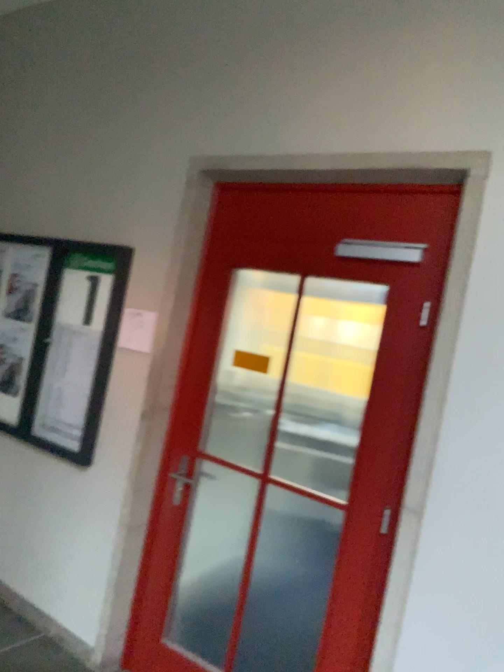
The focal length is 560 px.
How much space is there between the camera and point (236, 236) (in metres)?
2.63

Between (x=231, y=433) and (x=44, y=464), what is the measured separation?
1.16m

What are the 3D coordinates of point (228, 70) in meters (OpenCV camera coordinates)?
(-0.11, -1.22, 2.67)

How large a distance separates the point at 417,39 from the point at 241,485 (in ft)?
6.36

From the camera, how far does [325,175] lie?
2.34m

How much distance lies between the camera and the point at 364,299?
7.26ft

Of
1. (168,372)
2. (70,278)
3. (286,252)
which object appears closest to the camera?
(286,252)

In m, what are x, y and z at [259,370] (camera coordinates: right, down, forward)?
(0.04, 0.19, 2.62)

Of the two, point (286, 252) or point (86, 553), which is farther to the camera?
point (86, 553)

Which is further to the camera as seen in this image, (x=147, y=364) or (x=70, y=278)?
(x=70, y=278)

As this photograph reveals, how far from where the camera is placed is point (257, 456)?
96.2 inches

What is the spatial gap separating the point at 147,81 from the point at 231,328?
1.39 m

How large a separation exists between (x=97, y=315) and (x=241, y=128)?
120cm

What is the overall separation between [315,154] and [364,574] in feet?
5.46

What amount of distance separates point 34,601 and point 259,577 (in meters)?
1.40

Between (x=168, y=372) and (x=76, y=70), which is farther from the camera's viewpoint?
(x=76, y=70)

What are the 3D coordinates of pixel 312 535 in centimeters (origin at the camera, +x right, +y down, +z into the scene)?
(24, 82, 223)

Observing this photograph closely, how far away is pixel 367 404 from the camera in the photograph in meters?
2.15

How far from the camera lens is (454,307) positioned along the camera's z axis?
195cm

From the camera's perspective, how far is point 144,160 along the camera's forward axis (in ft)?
9.55

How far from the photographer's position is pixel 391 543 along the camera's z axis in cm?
205

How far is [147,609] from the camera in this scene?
266cm

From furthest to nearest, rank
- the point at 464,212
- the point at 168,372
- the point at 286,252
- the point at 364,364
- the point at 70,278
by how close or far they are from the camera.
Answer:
the point at 70,278 > the point at 168,372 > the point at 286,252 > the point at 364,364 > the point at 464,212
